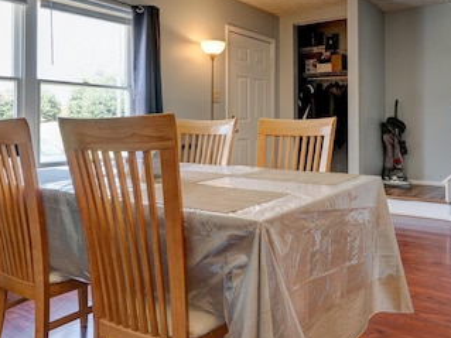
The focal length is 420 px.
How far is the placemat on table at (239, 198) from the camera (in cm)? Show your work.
Endpoints: (183, 185), (284, 196)
Physical span ≈ 34.1 cm
Span in pixels = sqrt((284 - 183)^2 + (196 - 185)^2) = 102 px
Distance = focal length * physical span / span in pixels = 420 * 34.1 / 102 = 140.4 cm
